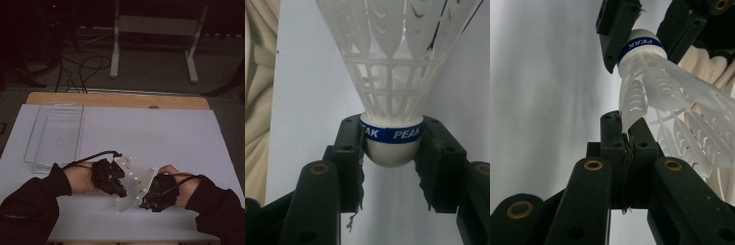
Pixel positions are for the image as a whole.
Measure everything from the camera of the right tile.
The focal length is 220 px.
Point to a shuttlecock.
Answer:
[668,102]

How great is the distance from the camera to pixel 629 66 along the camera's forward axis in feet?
0.35

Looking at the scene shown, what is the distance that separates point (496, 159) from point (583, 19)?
0.15 m

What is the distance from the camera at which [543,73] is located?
197 millimetres

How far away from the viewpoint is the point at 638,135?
0.298 ft

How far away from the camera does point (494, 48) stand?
7.52 inches

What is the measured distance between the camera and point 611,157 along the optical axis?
8.2 centimetres

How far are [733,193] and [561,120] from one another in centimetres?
19.6

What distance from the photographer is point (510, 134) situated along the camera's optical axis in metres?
0.18

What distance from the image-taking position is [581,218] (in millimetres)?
52

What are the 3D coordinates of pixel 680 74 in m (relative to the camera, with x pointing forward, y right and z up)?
(0.082, 0.025, 0.017)

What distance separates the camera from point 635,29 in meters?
0.12

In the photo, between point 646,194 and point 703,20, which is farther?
point 703,20

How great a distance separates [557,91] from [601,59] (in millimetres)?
54

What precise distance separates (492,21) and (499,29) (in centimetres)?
1.0

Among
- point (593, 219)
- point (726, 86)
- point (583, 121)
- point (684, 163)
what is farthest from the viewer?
point (726, 86)

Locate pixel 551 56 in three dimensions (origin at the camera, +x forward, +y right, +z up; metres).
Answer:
(0.203, -0.057, 0.061)

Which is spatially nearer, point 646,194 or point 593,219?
point 593,219
